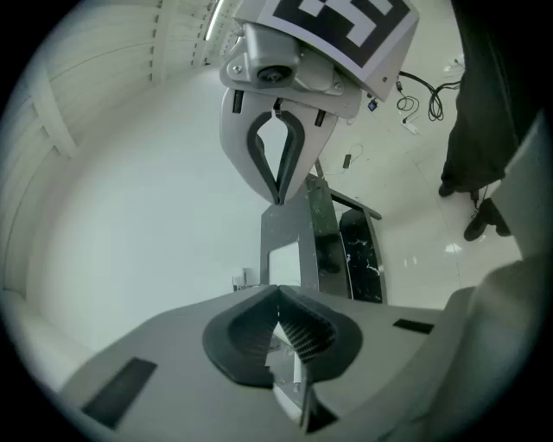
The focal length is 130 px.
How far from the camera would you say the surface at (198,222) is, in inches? 32.6 inches
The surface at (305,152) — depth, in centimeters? 10.4 centimeters
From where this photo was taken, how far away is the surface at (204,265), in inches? 29.8 inches
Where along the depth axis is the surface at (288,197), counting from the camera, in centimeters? 13.2 centimeters
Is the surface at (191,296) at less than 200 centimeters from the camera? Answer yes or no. Yes
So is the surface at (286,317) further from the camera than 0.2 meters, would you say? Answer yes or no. No
